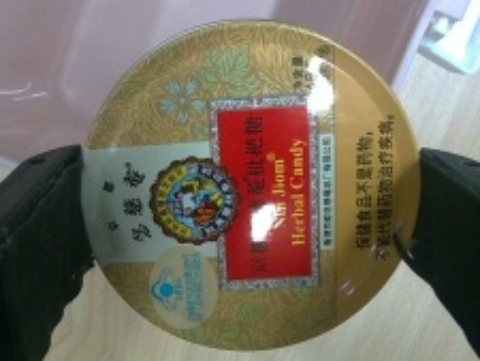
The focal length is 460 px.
I'd like to know the width of the round candy tin. Round it. The round candy tin measures 0.07m across.
the depth at the round candy tin? Round it. From the viewpoint of this photo, the round candy tin is 0.09m away.
